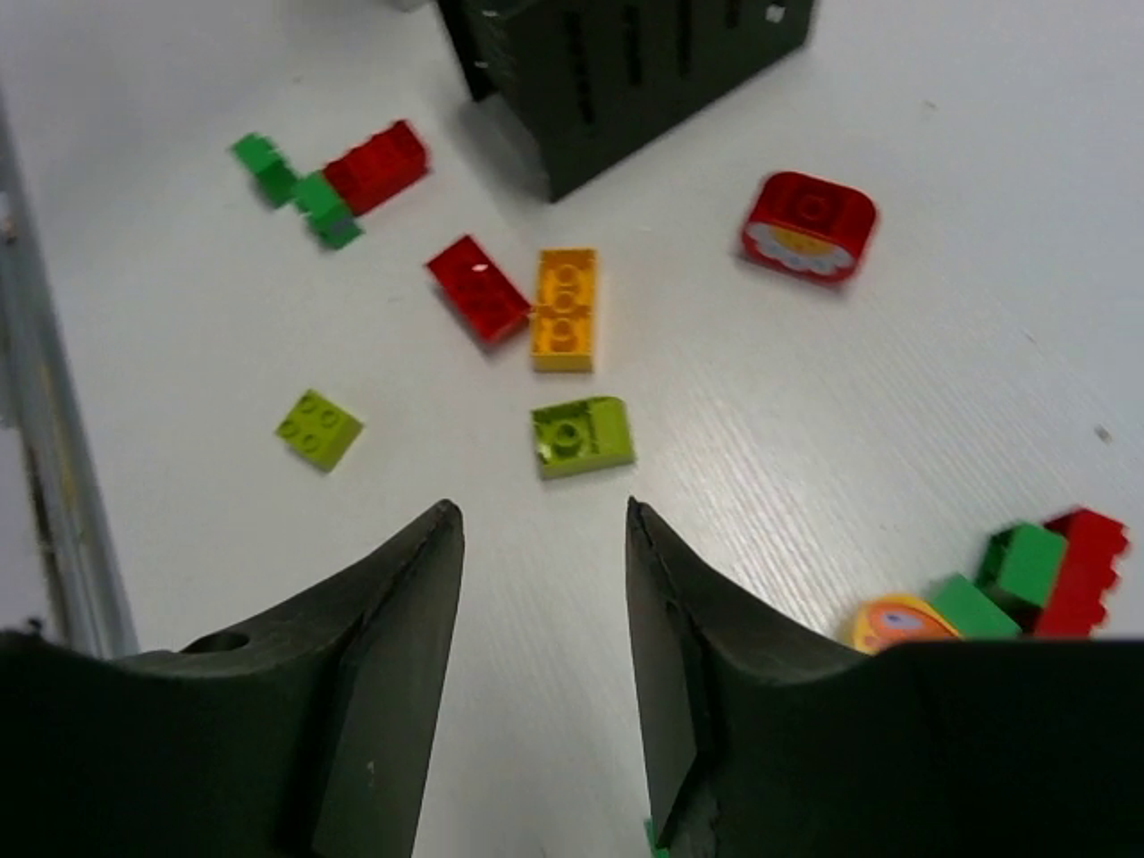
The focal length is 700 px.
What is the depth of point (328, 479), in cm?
38.4
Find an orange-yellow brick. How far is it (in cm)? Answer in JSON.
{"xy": [562, 313], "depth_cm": 37.1}
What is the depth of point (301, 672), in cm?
6.2
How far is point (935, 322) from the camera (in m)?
0.36
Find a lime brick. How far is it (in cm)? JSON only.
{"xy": [319, 429], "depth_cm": 37.3}
